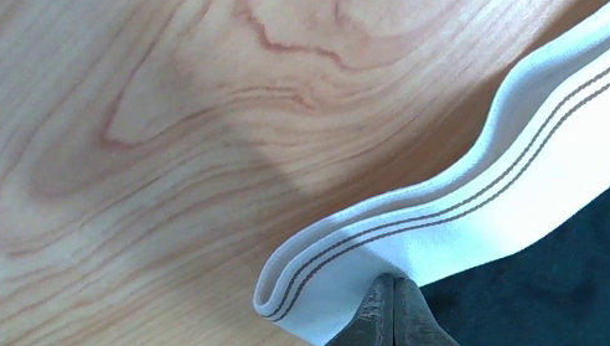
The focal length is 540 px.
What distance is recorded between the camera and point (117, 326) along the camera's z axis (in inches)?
5.87

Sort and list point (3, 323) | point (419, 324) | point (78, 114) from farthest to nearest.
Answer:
1. point (3, 323)
2. point (78, 114)
3. point (419, 324)

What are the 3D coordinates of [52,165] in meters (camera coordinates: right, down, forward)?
(-0.054, -0.001, 0.128)

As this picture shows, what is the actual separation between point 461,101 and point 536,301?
0.072 metres

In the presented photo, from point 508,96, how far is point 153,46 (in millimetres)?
79

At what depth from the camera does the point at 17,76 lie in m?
0.119

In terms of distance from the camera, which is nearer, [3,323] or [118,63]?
[118,63]

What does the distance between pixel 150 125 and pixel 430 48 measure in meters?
0.064

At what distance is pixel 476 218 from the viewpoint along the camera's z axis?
0.439ft

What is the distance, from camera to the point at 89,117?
0.123m

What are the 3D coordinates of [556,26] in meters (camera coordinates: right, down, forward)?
(0.058, -0.034, 0.120)

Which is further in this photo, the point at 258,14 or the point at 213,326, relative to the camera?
the point at 213,326

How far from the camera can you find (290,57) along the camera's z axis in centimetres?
12.0

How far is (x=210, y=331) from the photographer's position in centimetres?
15.3

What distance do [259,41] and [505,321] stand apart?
11.0cm

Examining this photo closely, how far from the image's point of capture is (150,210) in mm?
134

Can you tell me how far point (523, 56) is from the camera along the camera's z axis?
0.123m

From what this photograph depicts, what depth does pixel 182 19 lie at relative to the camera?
0.116 meters

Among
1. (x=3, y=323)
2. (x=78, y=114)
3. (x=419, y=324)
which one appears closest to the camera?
(x=419, y=324)

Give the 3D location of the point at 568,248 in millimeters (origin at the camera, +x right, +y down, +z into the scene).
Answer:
(77, 22, 146)

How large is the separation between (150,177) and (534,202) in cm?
9.5

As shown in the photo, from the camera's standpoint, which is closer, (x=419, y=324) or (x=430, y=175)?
(x=419, y=324)

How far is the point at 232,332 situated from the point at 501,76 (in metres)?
0.100
